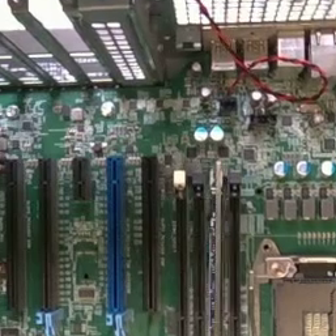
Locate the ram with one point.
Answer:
(215, 287)

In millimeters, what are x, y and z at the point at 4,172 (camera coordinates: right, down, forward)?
(-98, 3, 310)

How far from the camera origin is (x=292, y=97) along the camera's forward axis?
0.30 meters

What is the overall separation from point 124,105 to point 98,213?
0.219ft

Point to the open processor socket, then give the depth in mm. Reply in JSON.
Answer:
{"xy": [318, 331], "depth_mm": 288}

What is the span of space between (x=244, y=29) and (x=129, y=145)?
3.67 inches

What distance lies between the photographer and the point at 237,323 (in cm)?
29.0

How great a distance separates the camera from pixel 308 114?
30.2cm

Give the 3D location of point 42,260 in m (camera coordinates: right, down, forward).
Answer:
(-0.074, 0.055, 0.299)

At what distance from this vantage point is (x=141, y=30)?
0.765 ft

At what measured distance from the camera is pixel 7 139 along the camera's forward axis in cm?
31.8

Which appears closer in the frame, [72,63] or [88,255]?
[72,63]

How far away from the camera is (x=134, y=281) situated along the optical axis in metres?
0.30

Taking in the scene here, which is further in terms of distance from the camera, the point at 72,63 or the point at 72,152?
the point at 72,152

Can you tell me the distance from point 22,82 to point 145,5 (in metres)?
0.11

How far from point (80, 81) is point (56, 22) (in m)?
0.08

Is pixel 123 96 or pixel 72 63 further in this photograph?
pixel 123 96

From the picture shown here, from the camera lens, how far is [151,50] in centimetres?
26.4

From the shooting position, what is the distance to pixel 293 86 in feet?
1.00
